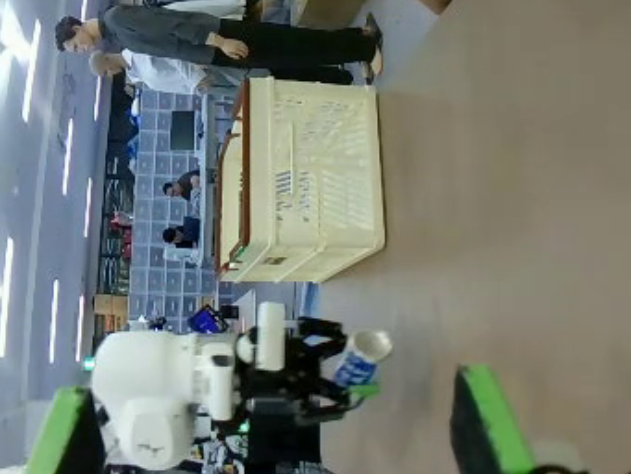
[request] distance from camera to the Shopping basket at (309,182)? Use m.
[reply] Maybe 0.94m.
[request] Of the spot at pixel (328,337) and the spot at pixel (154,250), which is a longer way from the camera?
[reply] The spot at pixel (154,250) is farther.
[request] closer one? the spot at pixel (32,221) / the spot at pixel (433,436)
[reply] The spot at pixel (433,436), I think.
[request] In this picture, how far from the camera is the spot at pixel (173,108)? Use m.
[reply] 5.50m from the camera.
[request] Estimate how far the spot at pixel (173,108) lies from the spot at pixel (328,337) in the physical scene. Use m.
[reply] Close to 4.96m.
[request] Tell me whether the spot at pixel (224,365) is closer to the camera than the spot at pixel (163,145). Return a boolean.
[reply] True
